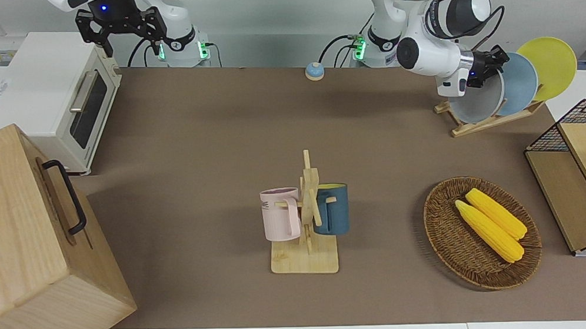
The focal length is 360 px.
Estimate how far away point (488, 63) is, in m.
0.928
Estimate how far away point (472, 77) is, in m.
0.920
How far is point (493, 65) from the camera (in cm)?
93.7
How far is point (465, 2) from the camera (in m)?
0.739
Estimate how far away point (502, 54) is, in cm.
91.4
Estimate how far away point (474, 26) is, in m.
0.752
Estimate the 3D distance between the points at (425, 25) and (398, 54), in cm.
8.7
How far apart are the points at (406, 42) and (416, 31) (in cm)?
3.3
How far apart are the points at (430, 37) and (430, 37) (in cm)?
0.1
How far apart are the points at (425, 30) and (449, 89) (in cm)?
17.0
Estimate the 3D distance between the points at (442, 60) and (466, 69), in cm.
8.8
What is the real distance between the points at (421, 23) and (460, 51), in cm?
12.1
